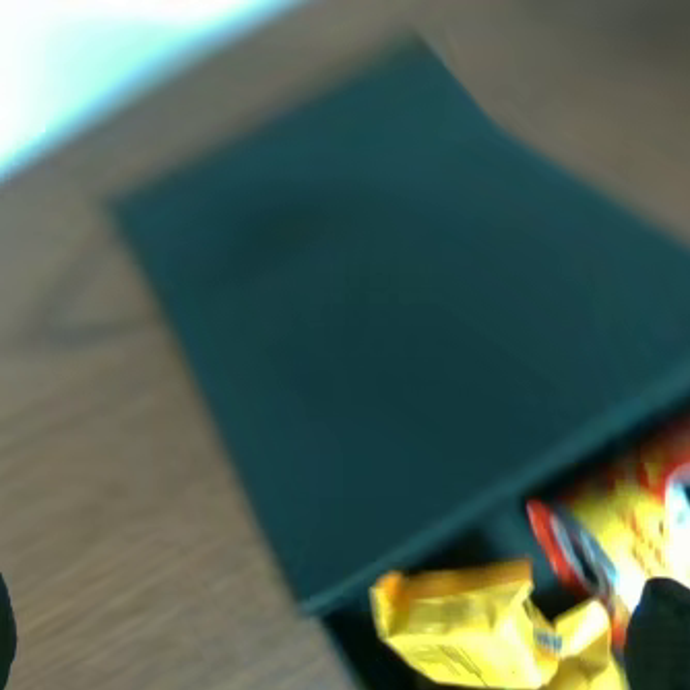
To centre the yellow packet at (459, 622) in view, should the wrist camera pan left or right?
Right

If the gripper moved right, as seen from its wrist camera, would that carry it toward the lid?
Yes

